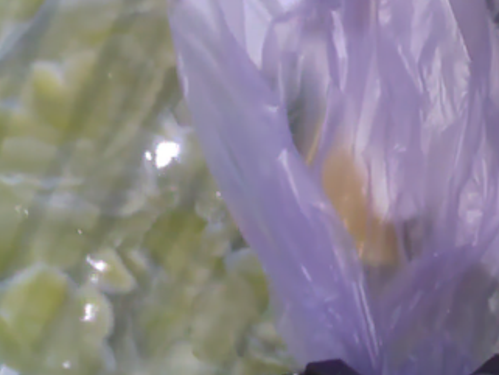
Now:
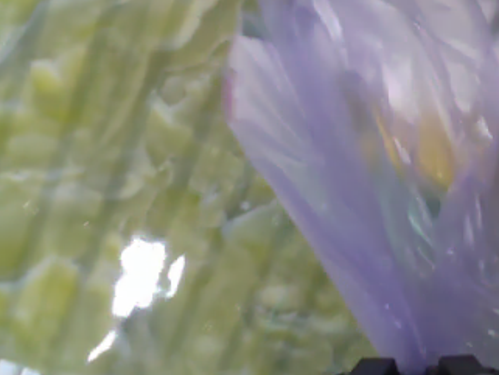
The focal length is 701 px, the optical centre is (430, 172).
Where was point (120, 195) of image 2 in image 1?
[119, 212]
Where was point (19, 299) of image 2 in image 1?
[3, 300]
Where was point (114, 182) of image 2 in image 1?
[113, 198]
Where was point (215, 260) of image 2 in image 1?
[214, 288]
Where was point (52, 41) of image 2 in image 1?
[58, 42]
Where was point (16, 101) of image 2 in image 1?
[14, 102]
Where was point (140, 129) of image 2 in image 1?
[148, 147]
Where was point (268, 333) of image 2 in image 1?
[260, 365]
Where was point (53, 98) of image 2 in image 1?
[55, 104]
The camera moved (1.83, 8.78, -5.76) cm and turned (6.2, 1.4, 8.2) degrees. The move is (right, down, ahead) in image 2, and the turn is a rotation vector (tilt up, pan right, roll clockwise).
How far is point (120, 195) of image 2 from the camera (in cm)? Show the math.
Match in image 1: (119, 212)
Lens distortion: small
Corrected for the turn = (119, 212) rotated by (-6.2, -1.4, -8.2) degrees = (108, 336)
Disparity in y = 336 - 195 = 141 px
Pixels from centre = 336 - 172 = 164 px
Depth = (focal length * move down - pixels from centre * move ahead) / disparity = (701 * 8.78 - 164 * (-5.76)) / 141 = (6154.78 - (-944.64)) / 141 = 7099.42 / 141 = 50.4 cm
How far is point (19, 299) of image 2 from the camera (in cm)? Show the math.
Match in image 1: (3, 300)
Lens distortion: small
Corrected for the turn = (3, 300) rotated by (-6.2, -1.4, -8.2) degrees = (-5, 447)
Disparity in y = 447 - 299 = 148 px
Pixels from centre = 447 - 172 = 275 px
Depth = (focal length * move down - pixels from centre * move ahead) / disparity = (701 * 8.78 - 275 * (-5.76)) / 148 = (6154.78 - (-1584)) / 148 = 7738.78 / 148 = 52.3 cm
